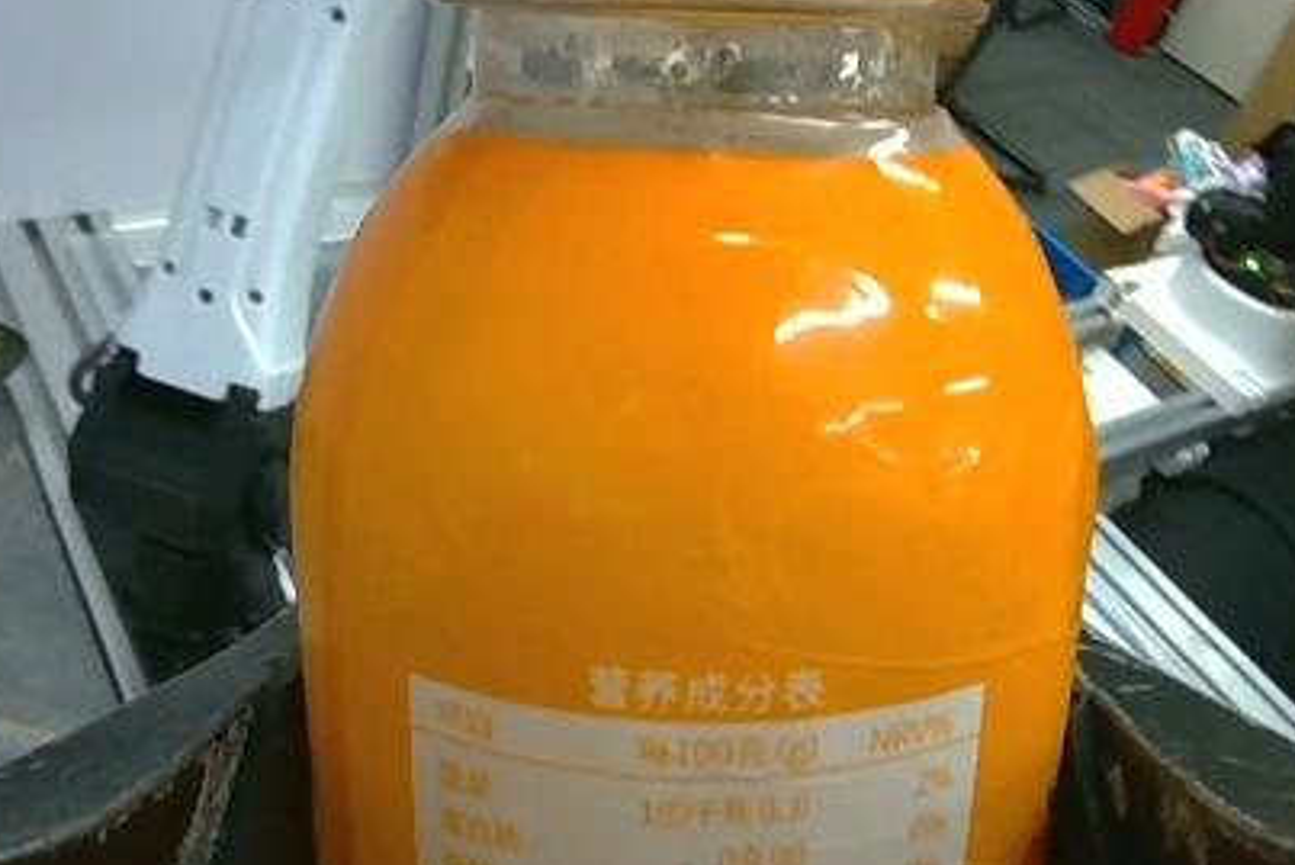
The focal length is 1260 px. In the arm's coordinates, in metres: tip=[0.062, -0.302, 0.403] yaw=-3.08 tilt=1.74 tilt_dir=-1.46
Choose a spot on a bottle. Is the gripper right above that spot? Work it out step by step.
Bottle: pixel (695, 435)
Where the gripper would land: below the picture
Error right in the picture ≈ -0.013 m
Error up in the picture ≈ -0.045 m (measured parallel to the ground, though from here the point appears above the landing spot)
Picture right, in the arm's axes = (cos(yaw), sin(yaw)) = (cos(-3.08), sin(-3.08)) = (-0.998, -0.062)
Picture up, in the arm's axes = (-sin(yaw), cos(yaw)) = (0.062, -0.998)
Move = error right · picture right + error up · picture up = -0.013 · (-0.998, -0.062) + (-0.045) · (0.062, -0.998) = (0.010, 0.046) m
New position = tip + move = (0.062, -0.302) + (0.010, 0.046) = (0.072, -0.256) m
Length of the move = √(0.010² + 0.046²) = 0.047 m
Lined up (within 0.02 m)? 0.047 ≥ 0.02, so no
